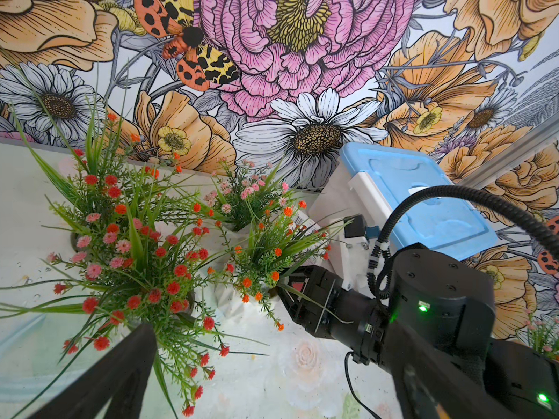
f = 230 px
Question: What's nearer the camera in this picture, the potted gypsophila seen at (244,195) or pixel (426,104)?
Answer: potted gypsophila seen at (244,195)

Question: How far from the potted gypsophila seen at (244,195) is pixel (294,84)? Measure in mm.
Answer: 238

Question: Of the two, pixel (335,147) and pixel (294,84), which one is farther back?
Answer: pixel (335,147)

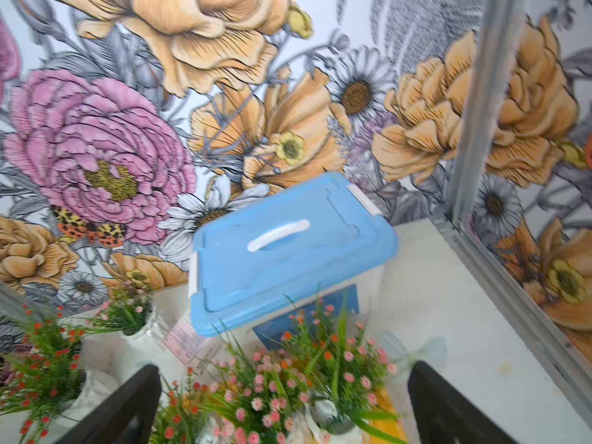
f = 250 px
Question: What's nearer the camera in this picture, the blue lid seen at (290,250) or pixel (380,104)?
Answer: blue lid seen at (290,250)

Question: How far from pixel (426,296) is the blue lid seen at (290,250)? Measure in mm.
Answer: 284

Question: Of the two, pixel (474,199) and pixel (426,296), which one is farther back?
Answer: pixel (474,199)

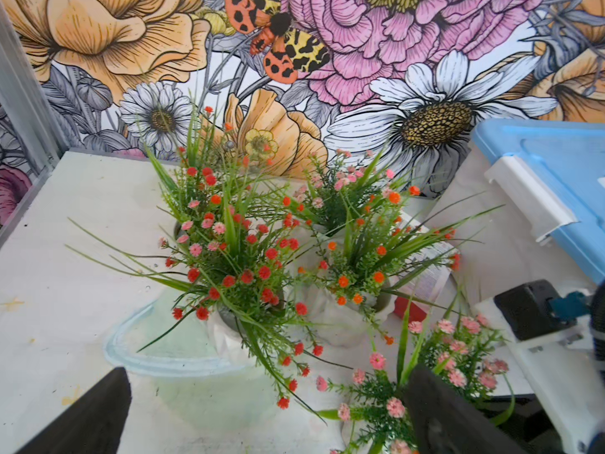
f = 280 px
Question: What's nearer the camera in this picture, pixel (580,187) or the pale bench seen at (9,329)?
Answer: pale bench seen at (9,329)

Question: How far from the pale bench seen at (9,329) is pixel (203,117)? Measure in mm.
Answer: 360

Question: Of the two, pixel (474,15) and pixel (203,117), which one is farther back?
Answer: pixel (203,117)

